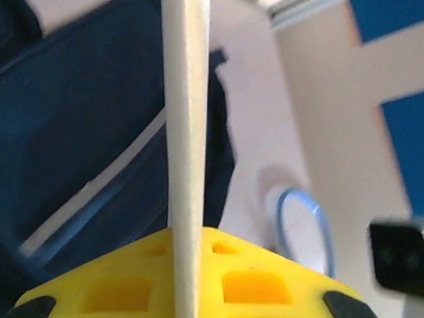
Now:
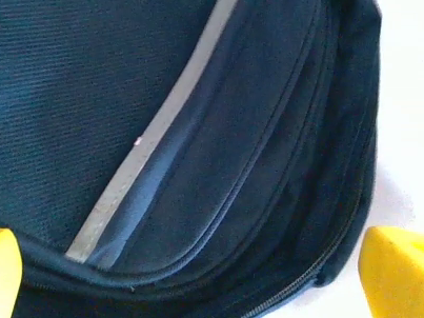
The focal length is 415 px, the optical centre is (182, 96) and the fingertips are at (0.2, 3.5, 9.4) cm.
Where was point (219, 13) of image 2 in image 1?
[149, 130]
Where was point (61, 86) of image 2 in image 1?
[48, 136]
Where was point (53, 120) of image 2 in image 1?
[37, 155]
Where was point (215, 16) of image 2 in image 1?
[147, 130]
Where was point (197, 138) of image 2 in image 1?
[118, 199]
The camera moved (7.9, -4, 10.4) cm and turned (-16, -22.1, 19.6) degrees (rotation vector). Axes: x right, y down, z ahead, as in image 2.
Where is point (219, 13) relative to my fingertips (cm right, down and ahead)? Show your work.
Match in image 1: (149, 130)
Lens distortion: small
With the camera's turn undone = (149, 130) rotated by (16, 22.1, -19.6) degrees = (305, -7)
Disparity in x = 305 - 219 = 86 px
Pixels from centre = 305 - 182 = 123 px
Depth = (focal length · move right - pixels from centre · move ahead) / disparity = (415 · 7.9 - 123 · 10.4) / 86 = (3278.5 - 1279.2) / 86 = 1999.3 / 86 = 23.2 cm
Right of the camera = (x - centre x) · depth / focal length = (219 - 182) · 23.2 / 415 = 2.1 cm
Down from the camera = (y - centre y) · depth / focal length = (13 - 96) · 23.2 / 415 = -4.6 cm
Offset = (right, down, depth) - fingertips = (2.1, -4.6, 23.2) - (0.2, 3.5, 9.4) = (1.9, -8.1, 13.8) cm
Would closing now pinch that exact spot? no
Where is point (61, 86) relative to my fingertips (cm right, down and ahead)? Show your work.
Match in image 1: (48, 136)
Lens distortion: small
With the camera's turn undone = (48, 136) rotated by (16, 22.1, -19.6) degrees = (211, 35)
Disparity in x = 211 - 61 = 150 px
Pixels from centre = 211 - 182 = 29 px
Depth = (focal length · move right - pixels from centre · move ahead) / disparity = (415 · 7.9 - 29 · 10.4) / 150 = (3278.5 - 301.6) / 150 = 2976.9 / 150 = 19.8 cm
Right of the camera = (x - centre x) · depth / focal length = (61 - 182) · 19.8 / 415 = -5.8 cm
Down from the camera = (y - centre y) · depth / focal length = (86 - 96) · 19.8 / 415 = -0.5 cm
Offset = (right, down, depth) - fingertips = (-5.8, -0.5, 19.8) - (0.2, 3.5, 9.4) = (-6.0, -4.0, 10.4) cm
Would closing now pinch that exact spot? no
